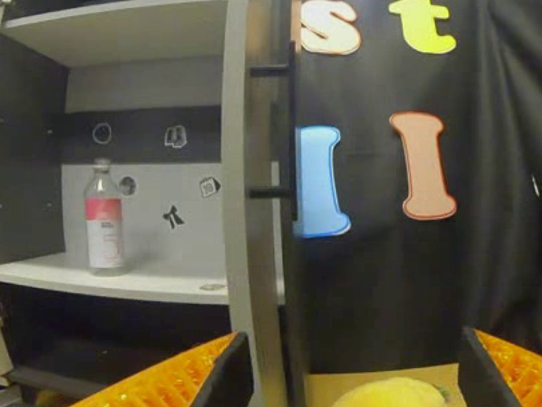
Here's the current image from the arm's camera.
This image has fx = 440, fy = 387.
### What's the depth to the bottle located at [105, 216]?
roughly 60.4 centimeters

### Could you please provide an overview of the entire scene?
On the left stands an open shelving unit with a bottle on one of its shelves and small black-and-white stickers on its back panel. On the right, a dark covering bears several colourful letter shapes. Two gripper fingers with orange surfaces extend into the lower part of the view, with a rounded yellow object between them.

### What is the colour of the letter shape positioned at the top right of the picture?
The letter shape is yellow.

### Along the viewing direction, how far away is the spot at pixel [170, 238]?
roughly 79.9 centimeters

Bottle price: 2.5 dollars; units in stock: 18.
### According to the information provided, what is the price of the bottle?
The price of the bottle is 2.5 dollars.

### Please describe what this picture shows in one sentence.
The picture shows a shelving unit holding a clear bottle, beside a dark covering decorated with colourful letter shapes, with orange gripper fingers in the foreground.

